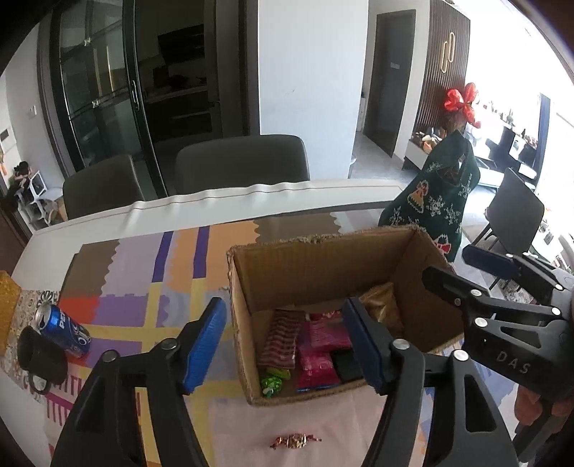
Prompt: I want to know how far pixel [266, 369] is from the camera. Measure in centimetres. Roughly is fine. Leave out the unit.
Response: 25

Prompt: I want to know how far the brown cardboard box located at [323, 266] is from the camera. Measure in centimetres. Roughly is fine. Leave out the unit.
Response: 26

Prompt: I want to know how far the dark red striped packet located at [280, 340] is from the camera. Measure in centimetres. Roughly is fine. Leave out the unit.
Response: 27

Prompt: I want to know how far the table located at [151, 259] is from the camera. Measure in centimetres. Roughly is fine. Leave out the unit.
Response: 40

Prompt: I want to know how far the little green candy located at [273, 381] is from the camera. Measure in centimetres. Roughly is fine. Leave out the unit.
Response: 24

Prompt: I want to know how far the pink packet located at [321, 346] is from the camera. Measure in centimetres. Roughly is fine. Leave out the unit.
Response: 26

